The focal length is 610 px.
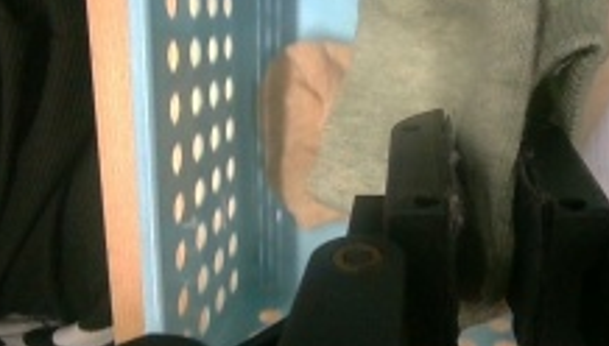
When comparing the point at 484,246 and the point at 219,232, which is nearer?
the point at 484,246

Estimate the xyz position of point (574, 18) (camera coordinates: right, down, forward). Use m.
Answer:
(0.042, -0.024, 0.089)

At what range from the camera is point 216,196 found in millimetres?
220

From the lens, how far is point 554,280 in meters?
0.077

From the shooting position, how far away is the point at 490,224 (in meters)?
0.090

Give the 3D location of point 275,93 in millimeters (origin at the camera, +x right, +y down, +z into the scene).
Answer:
(-10, -30, 236)

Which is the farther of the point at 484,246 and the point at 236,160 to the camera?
the point at 236,160

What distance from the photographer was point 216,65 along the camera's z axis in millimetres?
211

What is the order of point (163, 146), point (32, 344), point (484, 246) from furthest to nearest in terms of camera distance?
point (32, 344)
point (163, 146)
point (484, 246)

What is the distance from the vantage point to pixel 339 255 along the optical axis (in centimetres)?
7.5

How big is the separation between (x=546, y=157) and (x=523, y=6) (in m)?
0.023

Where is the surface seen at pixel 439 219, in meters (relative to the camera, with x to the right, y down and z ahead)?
(0.017, 0.006, 0.076)

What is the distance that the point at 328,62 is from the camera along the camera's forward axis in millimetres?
228

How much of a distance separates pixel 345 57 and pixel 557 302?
0.537 feet

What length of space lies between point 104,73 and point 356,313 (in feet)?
0.702

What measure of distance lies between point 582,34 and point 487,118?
0.067ft

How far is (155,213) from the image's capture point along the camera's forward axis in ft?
0.583

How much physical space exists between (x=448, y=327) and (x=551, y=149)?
3.3cm

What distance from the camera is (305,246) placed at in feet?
0.849

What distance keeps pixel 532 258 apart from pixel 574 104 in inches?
1.42

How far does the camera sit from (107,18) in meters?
0.247

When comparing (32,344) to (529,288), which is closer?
(529,288)

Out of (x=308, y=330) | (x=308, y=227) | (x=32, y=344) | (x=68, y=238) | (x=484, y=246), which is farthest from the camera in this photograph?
(x=32, y=344)
